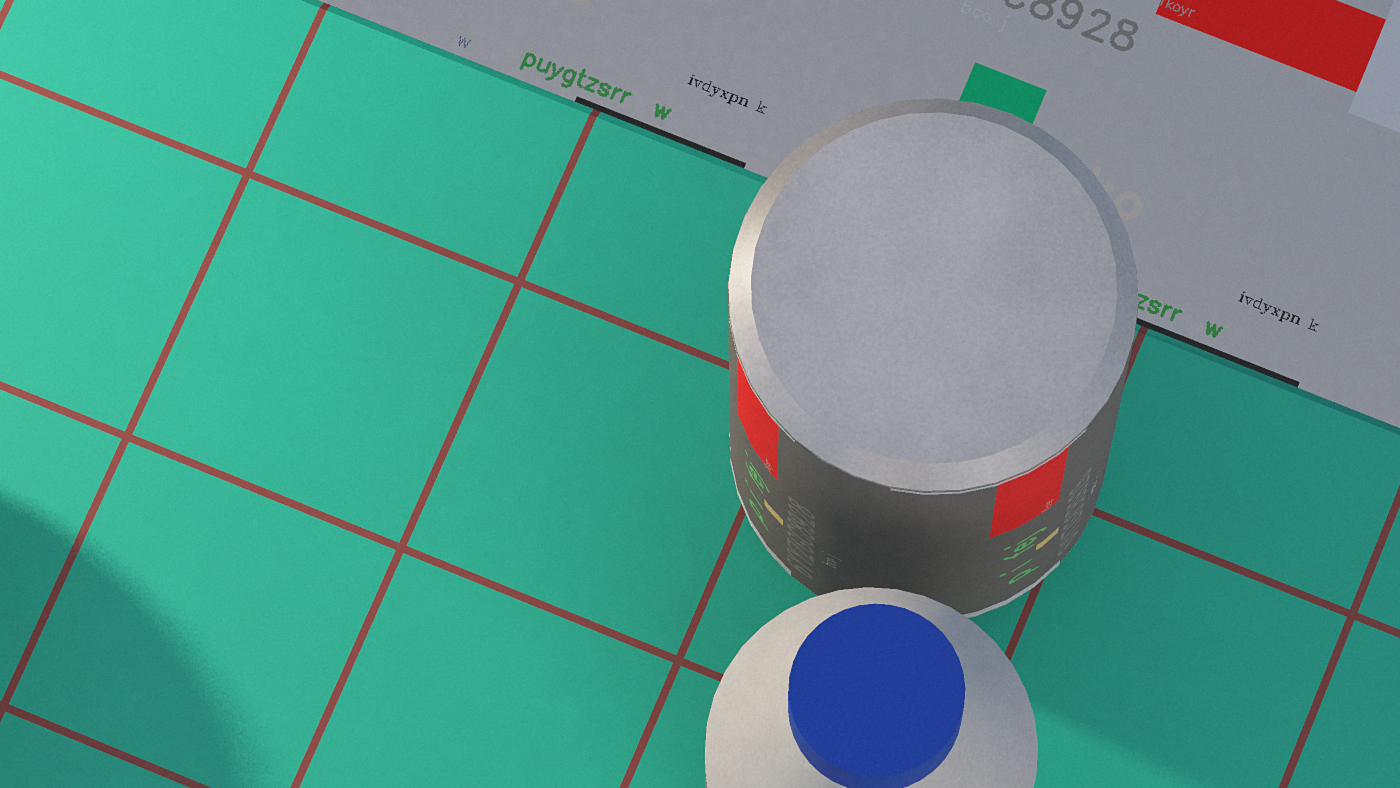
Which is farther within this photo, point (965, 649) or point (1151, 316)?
point (1151, 316)

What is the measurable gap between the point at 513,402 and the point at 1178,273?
913 millimetres

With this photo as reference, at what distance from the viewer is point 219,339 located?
1.22m

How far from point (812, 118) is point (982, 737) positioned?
1065 millimetres

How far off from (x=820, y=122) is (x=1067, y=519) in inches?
37.87

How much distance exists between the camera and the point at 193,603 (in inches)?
47.42

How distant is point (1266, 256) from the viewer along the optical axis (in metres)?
2.11

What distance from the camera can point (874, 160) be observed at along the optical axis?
3.650 ft

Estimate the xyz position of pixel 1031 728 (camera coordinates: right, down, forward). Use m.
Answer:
(0.058, 0.059, 1.085)

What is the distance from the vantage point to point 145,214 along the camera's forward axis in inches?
48.27

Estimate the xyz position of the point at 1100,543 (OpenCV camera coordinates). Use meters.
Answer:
(0.079, 0.029, 1.206)

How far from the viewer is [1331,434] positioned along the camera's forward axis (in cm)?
121.2

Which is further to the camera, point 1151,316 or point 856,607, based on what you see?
point 1151,316

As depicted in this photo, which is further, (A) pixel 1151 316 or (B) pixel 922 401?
(A) pixel 1151 316

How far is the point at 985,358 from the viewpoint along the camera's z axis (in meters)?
1.10

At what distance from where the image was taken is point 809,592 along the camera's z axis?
120.4cm
